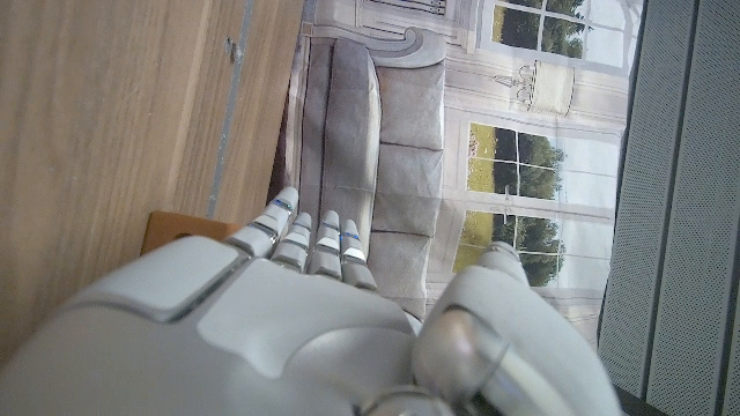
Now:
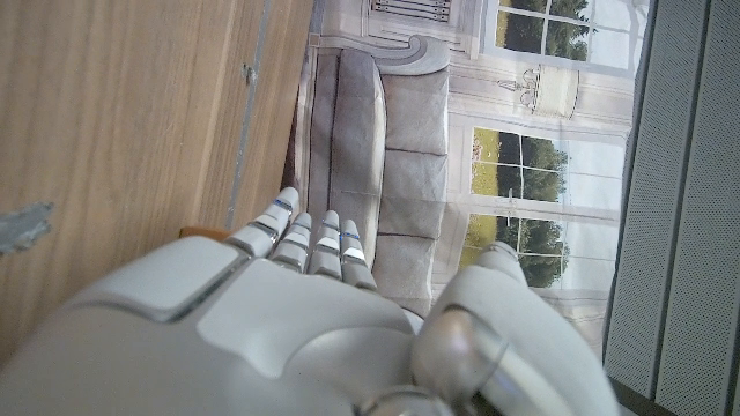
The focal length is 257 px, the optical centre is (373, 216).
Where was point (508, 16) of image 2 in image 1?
[504, 11]
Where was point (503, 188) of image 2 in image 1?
[499, 185]
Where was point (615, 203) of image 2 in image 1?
[610, 202]
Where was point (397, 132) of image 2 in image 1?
[392, 126]
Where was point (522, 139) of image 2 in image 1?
[518, 135]
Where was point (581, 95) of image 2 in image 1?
[576, 92]
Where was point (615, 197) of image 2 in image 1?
[610, 195]
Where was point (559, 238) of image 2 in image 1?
[555, 236]
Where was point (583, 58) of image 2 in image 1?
[578, 55]
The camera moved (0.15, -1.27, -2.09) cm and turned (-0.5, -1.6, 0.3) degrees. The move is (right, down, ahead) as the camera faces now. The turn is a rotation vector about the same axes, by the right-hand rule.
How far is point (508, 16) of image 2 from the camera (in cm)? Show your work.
Match in image 1: (504, 11)
Lens distortion: small, but non-square pixels can throw off triangulation
Depth ≈ 62.9 cm
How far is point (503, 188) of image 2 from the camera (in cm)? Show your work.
Match in image 1: (499, 185)
Lens distortion: small
Without the rotation = (499, 185) rotated by (0.5, 1.6, -0.3) degrees = (508, 182)
Disparity in y = 182 − 188 = -6 px, too small to triangulate
Depth ≈ 61.6 cm
